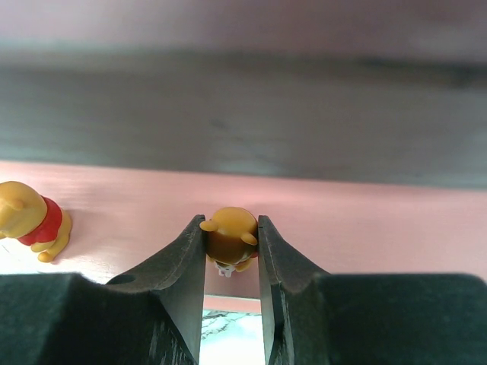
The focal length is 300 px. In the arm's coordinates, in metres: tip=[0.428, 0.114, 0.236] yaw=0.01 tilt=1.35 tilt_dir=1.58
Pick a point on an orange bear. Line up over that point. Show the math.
Orange bear: pixel (230, 242)
Where the gripper would land: (233, 223)
Error right in the image ≈ -0.001 m
Error up in the image ≈ -0.014 m
Image right, in the arm's axes = (cos(yaw), sin(yaw)) = (cos(0.01), sin(0.01)) = (1.000, 0.010)
Image up, in the arm's axes = (-sin(yaw), cos(yaw)) = (-0.010, 1.000)
Move = error right × image right + error up × image up = -0.001 × (1.000, 0.010) + (-0.014) × (-0.010, 1.000) = (-0.001, -0.014) m
New position = tip + move = (0.428, 0.114) + (-0.001, -0.014) = (0.427, 0.100) m
Distance to move = √((-0.001)² + (-0.014)²) = 0.014 m
Lined up already (within 0.02 m)? 0.014 < 0.02, so yes
